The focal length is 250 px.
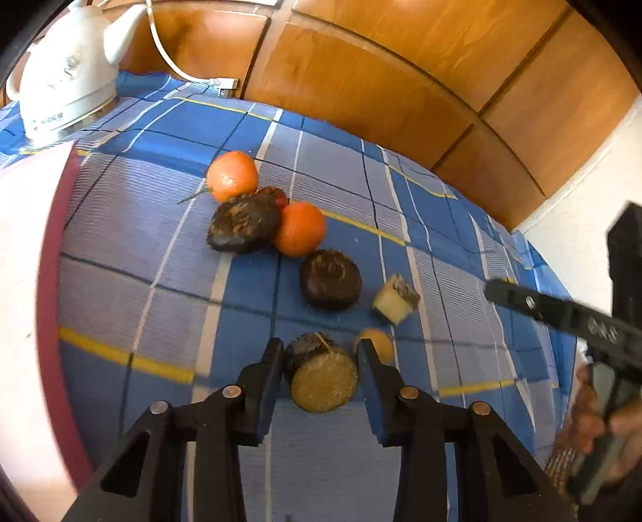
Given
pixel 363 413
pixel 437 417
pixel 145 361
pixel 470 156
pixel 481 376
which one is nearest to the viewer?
pixel 437 417

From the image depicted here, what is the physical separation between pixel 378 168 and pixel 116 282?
32.9 cm

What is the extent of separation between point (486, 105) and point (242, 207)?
1.531ft

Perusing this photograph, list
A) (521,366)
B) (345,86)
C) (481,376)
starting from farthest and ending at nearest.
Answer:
(345,86)
(521,366)
(481,376)

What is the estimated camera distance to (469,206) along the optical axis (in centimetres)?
43.7

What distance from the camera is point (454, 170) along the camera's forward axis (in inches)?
16.66

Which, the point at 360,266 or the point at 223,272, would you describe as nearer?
the point at 223,272

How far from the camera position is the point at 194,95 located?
245 millimetres

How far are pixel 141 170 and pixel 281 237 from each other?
140 mm

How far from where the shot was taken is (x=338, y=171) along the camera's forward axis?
10.51 inches

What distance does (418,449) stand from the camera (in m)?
0.051

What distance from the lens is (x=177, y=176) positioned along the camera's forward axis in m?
0.167

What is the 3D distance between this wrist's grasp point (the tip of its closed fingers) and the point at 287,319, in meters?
0.031

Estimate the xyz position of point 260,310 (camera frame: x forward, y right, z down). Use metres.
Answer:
(0.148, -0.036, 0.019)

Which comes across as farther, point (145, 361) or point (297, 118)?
point (297, 118)

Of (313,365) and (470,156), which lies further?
(470,156)

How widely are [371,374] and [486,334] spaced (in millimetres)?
239

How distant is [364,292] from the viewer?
0.632 ft

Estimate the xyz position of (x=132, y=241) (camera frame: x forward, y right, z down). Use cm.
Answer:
(12.6, -12.2, -2.5)

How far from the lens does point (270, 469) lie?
3.92 inches

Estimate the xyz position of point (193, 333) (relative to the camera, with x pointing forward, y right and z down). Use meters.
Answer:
(0.122, -0.069, 0.029)

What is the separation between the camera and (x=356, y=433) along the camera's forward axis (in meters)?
0.130

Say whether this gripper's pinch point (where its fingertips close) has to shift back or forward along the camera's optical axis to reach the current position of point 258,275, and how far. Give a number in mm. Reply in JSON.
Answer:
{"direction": "forward", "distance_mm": 29}

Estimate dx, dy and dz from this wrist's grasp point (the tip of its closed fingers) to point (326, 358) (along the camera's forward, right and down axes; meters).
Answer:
(-0.027, 0.004, 0.000)

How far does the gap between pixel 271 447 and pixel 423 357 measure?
0.137 metres

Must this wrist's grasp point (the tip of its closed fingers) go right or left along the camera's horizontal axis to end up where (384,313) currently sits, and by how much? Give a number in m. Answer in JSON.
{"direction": "right", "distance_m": 0.048}
